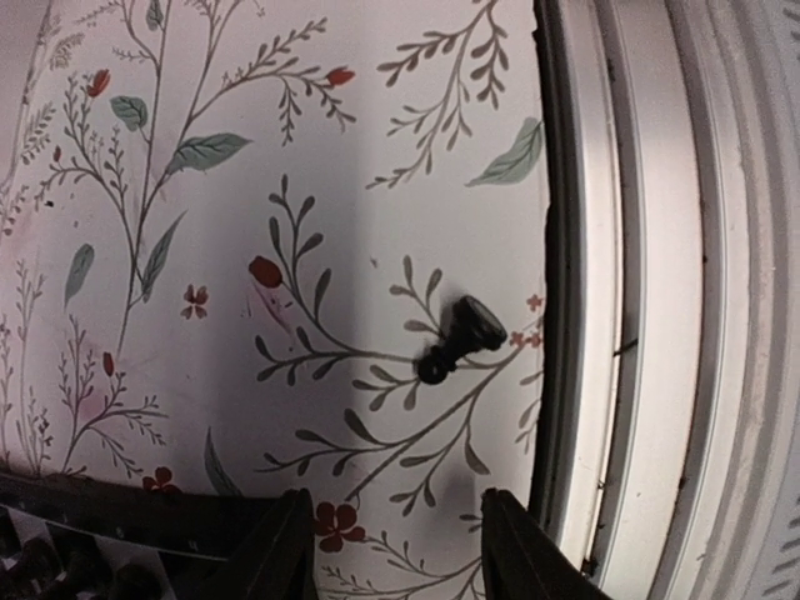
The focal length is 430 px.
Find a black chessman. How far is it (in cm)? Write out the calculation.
Position in the image: (476, 330)
Edges: (422, 380), (491, 311)
Size in the image = √((491 − 422)² + (380 − 311)²) = 98 px
Actual size ≈ 2.6 cm
Depth = focal length × actual size / size in the image = 430 × 2.6 / 98 = 11.4 cm
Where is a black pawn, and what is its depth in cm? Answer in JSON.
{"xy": [134, 581], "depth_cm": 10.4}
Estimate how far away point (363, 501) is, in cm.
11.5
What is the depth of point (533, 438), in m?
0.11
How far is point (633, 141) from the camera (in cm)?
10.4
